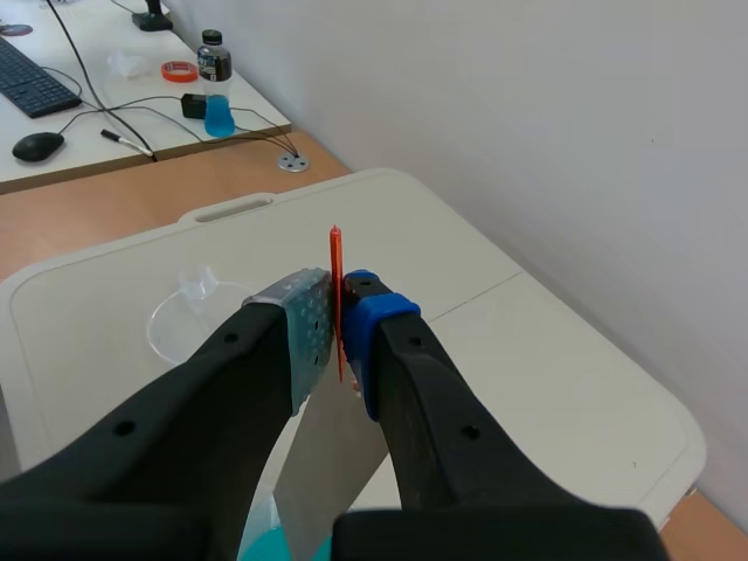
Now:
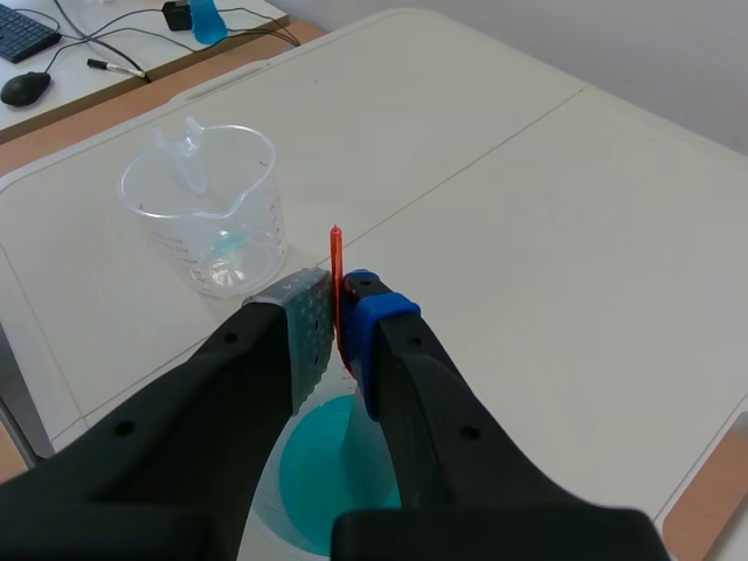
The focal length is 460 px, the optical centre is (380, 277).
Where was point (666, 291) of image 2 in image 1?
[551, 463]
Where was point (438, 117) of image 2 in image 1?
[402, 278]
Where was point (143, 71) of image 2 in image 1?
[151, 151]
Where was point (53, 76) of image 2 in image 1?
[66, 138]
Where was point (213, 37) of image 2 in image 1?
[221, 133]
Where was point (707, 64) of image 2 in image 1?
[615, 267]
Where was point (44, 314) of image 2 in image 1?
[47, 408]
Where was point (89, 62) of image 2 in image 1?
[103, 132]
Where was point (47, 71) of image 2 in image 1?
[61, 133]
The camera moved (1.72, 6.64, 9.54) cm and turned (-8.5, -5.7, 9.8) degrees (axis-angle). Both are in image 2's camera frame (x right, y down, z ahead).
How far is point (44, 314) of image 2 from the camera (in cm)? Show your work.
Same point in image 1: (47, 408)
Lens distortion: small
Corrected for the turn = (47, 408) rotated by (8.5, 5.7, -9.8) degrees = (141, 377)
Shift in x = 141 - 44 = 97 px
Pixels from centre = 141 - 380 = -239 px
Depth = (focal length * move right - pixels from centre * move ahead) / shift = (460 * 1.72 - (-239) * 9.54) / 97 = (791.2 - (-2280.06)) / 97 = 3071.26 / 97 = 31.7 cm
